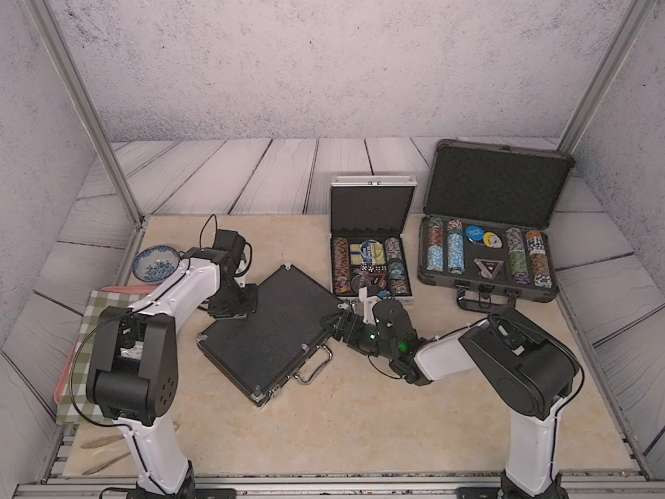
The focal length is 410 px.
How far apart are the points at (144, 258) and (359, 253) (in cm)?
56.5
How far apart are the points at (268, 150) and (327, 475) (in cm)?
77.8
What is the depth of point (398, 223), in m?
1.13
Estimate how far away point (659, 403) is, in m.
0.81
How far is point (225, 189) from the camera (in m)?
1.21
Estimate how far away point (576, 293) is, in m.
1.06
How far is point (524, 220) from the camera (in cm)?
110.3
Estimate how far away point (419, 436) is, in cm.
83.5
